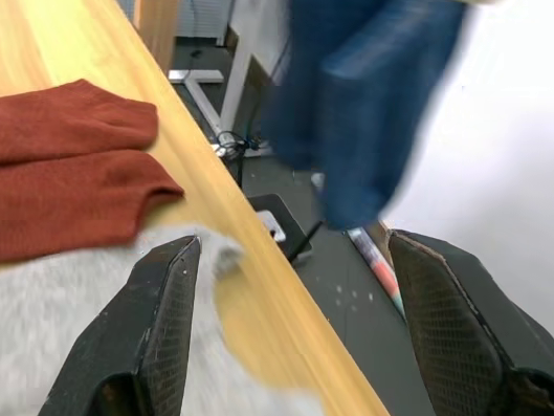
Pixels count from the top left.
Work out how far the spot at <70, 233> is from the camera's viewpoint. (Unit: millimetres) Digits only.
247
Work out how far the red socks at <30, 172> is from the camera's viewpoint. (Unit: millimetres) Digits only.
269
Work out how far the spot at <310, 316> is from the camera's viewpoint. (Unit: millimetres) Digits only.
266
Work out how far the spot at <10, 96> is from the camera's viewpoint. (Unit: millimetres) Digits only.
316
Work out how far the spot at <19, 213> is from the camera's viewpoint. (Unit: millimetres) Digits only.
244
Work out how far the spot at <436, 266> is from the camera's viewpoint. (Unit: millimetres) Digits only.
81
